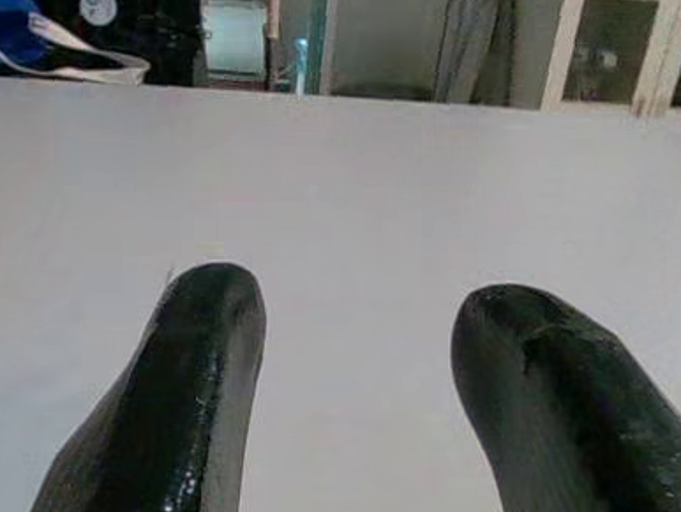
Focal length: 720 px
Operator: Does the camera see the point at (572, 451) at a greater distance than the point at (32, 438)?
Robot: no
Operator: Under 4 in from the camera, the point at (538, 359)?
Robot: yes
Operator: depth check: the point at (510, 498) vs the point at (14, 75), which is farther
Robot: the point at (14, 75)
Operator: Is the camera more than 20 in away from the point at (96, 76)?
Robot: yes
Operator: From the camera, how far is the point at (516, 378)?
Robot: 3.3 in
